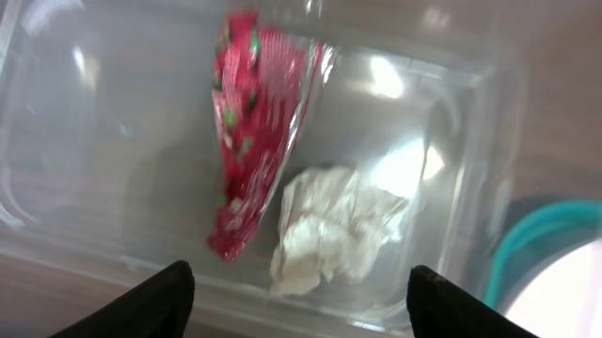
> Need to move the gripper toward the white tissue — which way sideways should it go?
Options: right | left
right
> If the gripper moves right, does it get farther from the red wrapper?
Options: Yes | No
Yes
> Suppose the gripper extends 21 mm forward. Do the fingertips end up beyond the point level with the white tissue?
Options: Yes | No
No
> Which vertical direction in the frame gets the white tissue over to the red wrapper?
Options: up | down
up
